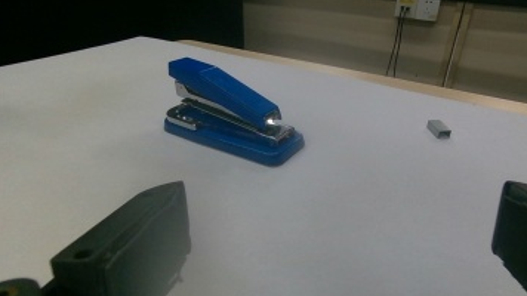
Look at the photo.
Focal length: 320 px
Question: The blue stapler — how wide is it in reality, in cm? Round it. Number only.
Answer: 6

Question: What depth does the camera see the blue stapler at, in cm? Round it. Number only.
Answer: 28

